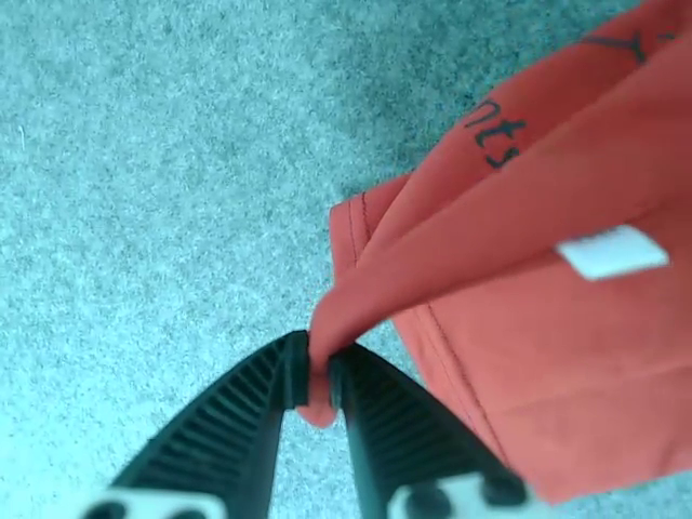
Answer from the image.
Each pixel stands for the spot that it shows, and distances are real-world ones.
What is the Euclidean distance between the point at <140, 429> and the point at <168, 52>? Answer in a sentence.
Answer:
From the point at <140, 429> to the point at <168, 52> it is 21.3 cm.
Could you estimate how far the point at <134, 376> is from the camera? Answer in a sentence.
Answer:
In camera coordinates, the point at <134, 376> has a depth of 28.8 cm.
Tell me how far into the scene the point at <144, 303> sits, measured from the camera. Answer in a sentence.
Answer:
The estimated depth of the point at <144, 303> from the camera is 27.4 cm.
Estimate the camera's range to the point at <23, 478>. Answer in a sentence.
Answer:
The image puts the point at <23, 478> at a depth of 33.9 cm.
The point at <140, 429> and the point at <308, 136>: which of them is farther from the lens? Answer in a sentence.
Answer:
Depth comparison of the point at <140, 429> and the point at <308, 136>: the farther is the point at <140, 429>.
